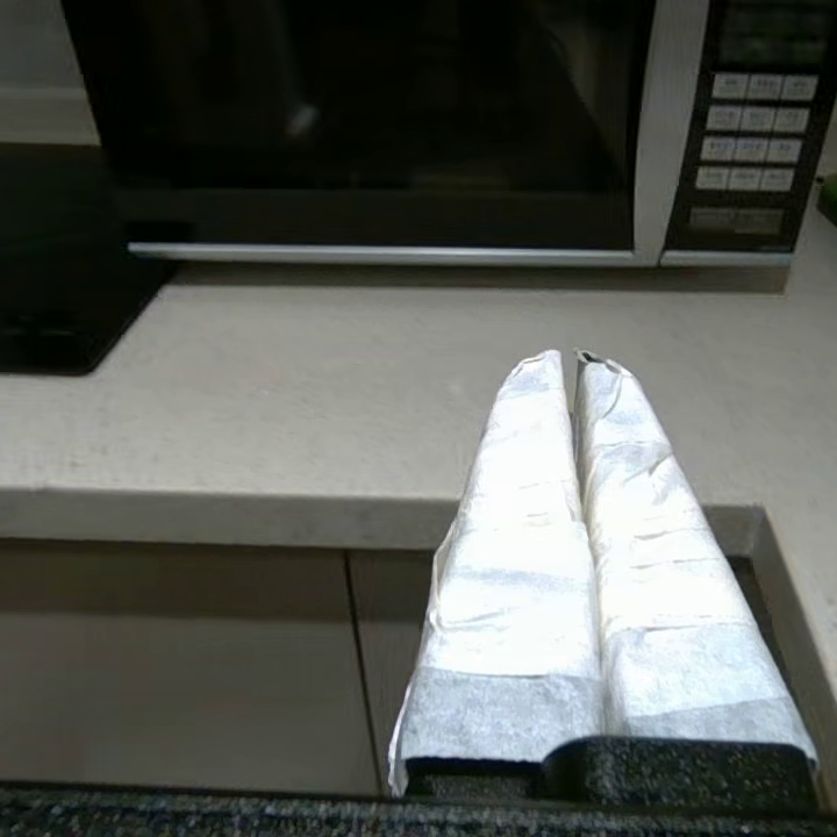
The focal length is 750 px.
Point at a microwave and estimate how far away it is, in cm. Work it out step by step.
Pixel: (360, 131)
Opposite edges: (99, 133), (824, 133)
Span in the image = 824 - 99 = 725 px
Actual span ≈ 47.2 cm
Depth = focal length × actual span / span in the image = 750 × 47.2 / 725 = 48.8 cm
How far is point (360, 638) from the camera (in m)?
0.463
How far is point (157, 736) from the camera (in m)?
0.546
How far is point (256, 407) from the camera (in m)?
0.439
